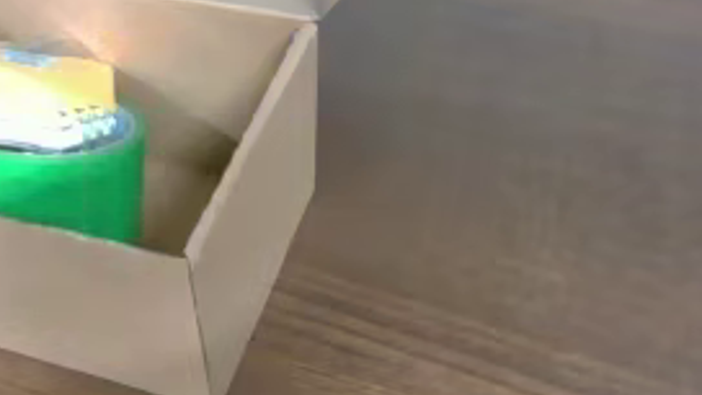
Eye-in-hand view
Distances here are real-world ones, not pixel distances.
> Find the distance between pixel (150, 393) and pixel (83, 264).
3.3 inches
> Compare pixel (83, 264) with pixel (73, 14): which one is closer to the camera?
pixel (83, 264)
> Depth reading at pixel (171, 135)?
16.6 inches
> Distance of pixel (150, 393) from the lens?
13.4 inches
> What distance separates pixel (429, 311) from the camera?
14.8 inches
> Tell me the distance from the camera to pixel (661, 130).
18.3 inches
> How far does pixel (576, 331) lie from the point of view of this shot?
14.7 inches
> dist pixel (661, 130) to pixel (429, 311)?
6.9 inches
